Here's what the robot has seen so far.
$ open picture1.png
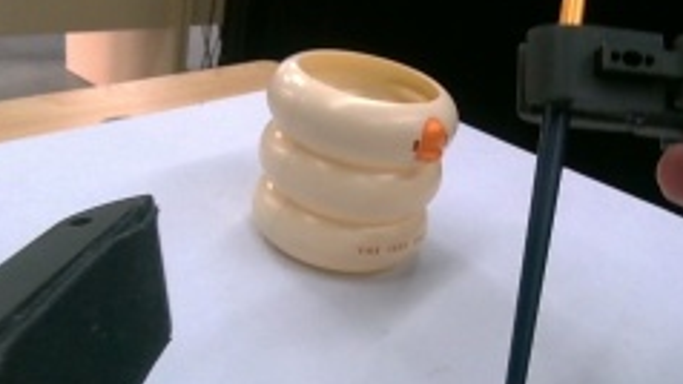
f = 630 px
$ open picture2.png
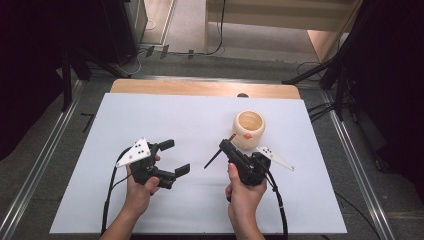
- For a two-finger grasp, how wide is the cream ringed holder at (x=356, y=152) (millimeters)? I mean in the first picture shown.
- About 95 mm.
